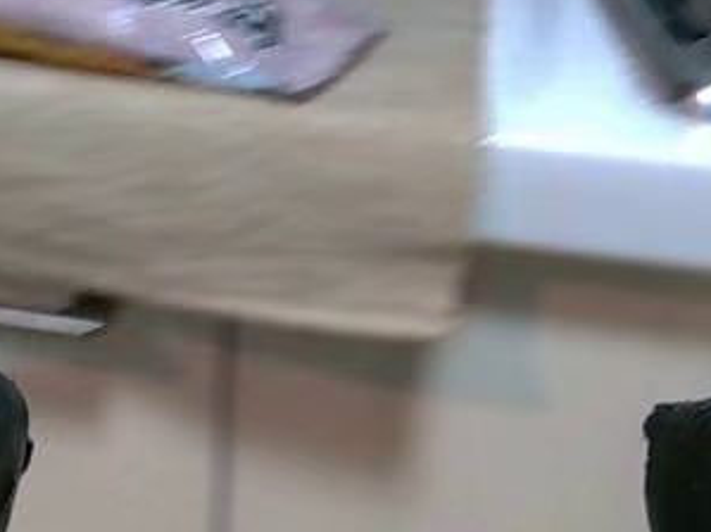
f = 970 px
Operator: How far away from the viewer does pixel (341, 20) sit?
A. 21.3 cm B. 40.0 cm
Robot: B. 40.0 cm
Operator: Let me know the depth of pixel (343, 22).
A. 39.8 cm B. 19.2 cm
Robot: A. 39.8 cm
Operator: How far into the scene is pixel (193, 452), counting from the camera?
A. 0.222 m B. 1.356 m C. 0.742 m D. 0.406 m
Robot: D. 0.406 m
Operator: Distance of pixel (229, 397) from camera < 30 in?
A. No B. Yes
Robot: B. Yes
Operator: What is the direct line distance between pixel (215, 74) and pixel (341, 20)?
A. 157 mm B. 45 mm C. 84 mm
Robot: C. 84 mm
